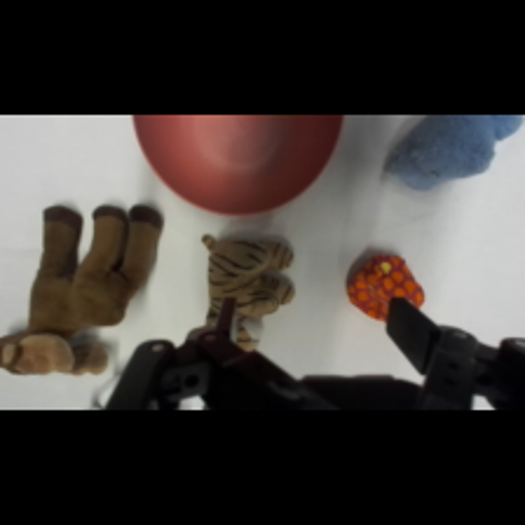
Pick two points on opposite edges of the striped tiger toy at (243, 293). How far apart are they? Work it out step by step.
Physical size ≈ 9.4 cm
Edge pixels: (208, 294), (293, 292)
Size in the image = √((293 − 208)² + (294 − 292)²) = 85 px
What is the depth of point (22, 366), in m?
0.29
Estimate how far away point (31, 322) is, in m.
0.30
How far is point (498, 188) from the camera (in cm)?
30.9
